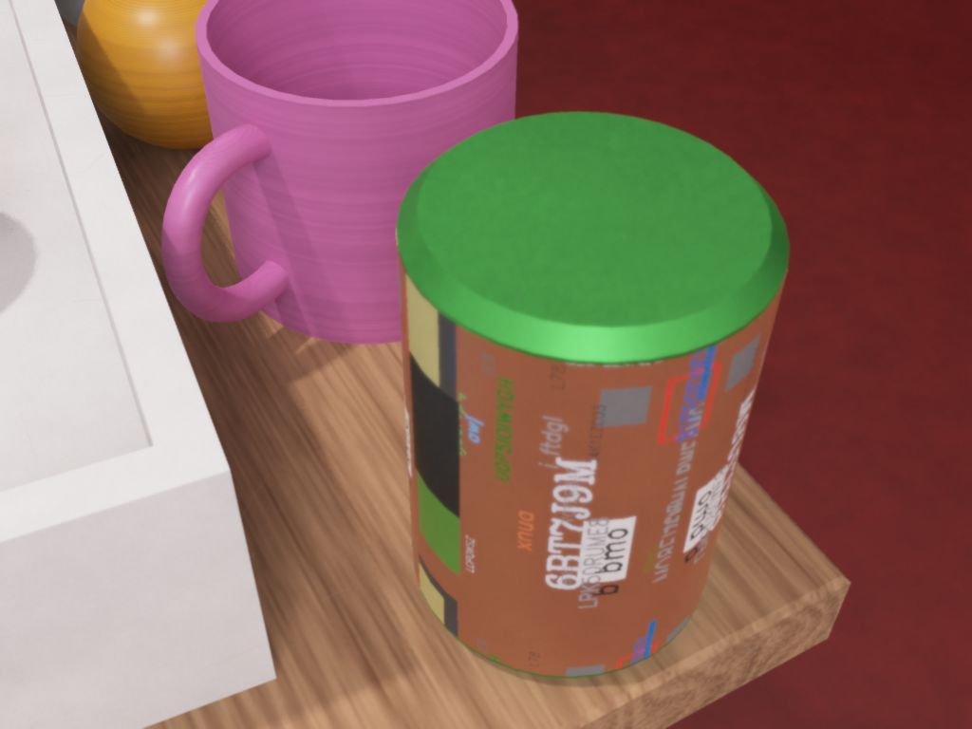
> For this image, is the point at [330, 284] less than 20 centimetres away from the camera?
No
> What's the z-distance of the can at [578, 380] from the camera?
I'd say 19.2 centimetres.
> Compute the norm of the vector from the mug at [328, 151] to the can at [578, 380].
Straight line: 13.2 centimetres.
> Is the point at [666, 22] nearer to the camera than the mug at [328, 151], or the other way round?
the mug at [328, 151]
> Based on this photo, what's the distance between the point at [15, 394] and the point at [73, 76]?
Just about 9.1 centimetres.
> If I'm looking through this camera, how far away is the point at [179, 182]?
Approximately 28.7 centimetres.
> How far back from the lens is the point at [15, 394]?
Depth: 32.3 centimetres.
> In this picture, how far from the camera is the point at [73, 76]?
Estimated at 30.9 centimetres.
